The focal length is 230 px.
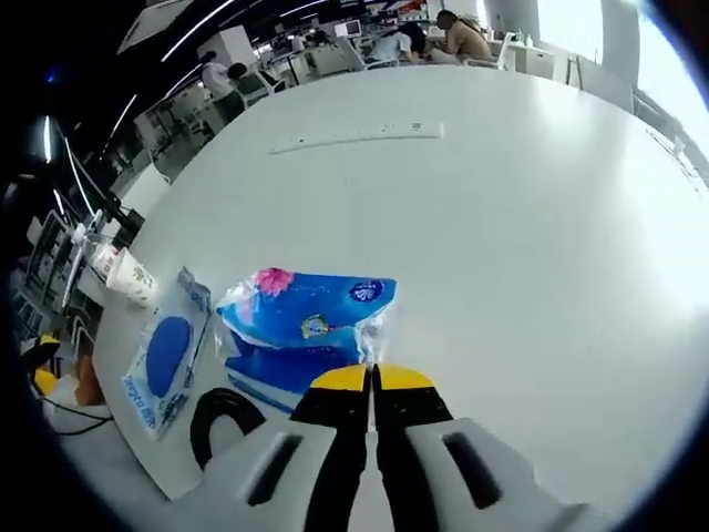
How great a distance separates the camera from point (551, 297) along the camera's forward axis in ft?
0.537

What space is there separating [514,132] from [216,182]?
24.49 inches

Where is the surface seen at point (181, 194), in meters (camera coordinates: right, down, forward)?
(-0.514, -0.179, 0.487)

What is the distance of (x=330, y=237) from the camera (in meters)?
0.259

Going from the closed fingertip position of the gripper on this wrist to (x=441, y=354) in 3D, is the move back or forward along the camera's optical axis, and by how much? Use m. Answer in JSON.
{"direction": "forward", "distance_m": 0.040}

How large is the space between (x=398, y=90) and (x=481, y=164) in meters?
0.400

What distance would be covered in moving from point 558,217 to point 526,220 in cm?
5.0

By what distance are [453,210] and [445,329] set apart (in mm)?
133

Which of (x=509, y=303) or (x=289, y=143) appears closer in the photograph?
(x=509, y=303)

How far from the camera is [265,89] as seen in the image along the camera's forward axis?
200.4cm

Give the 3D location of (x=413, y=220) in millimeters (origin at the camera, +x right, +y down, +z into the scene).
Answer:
(52, -42, 246)

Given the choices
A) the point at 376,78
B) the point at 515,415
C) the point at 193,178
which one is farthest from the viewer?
the point at 376,78

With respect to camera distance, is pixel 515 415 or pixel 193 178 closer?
pixel 515 415

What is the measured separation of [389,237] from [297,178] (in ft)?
0.644

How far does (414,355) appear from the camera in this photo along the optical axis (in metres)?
0.172

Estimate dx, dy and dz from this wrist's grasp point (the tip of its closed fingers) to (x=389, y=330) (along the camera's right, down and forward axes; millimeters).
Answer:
(9, 4, 60)

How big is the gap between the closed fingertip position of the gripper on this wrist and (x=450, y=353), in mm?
70

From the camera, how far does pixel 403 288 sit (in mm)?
206

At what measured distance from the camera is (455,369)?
0.157m

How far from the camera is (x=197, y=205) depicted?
1.327ft

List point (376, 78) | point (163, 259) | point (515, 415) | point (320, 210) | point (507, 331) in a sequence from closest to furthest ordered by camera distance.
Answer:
point (515, 415)
point (507, 331)
point (320, 210)
point (163, 259)
point (376, 78)

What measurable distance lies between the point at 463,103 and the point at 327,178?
360mm

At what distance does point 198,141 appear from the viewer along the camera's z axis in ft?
10.912

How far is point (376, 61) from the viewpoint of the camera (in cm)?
158.3

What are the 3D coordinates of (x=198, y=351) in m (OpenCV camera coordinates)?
(-0.190, 0.107, 0.202)

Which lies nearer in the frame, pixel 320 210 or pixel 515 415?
pixel 515 415

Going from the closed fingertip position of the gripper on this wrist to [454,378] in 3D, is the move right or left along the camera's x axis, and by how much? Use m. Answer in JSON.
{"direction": "right", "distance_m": 0.057}
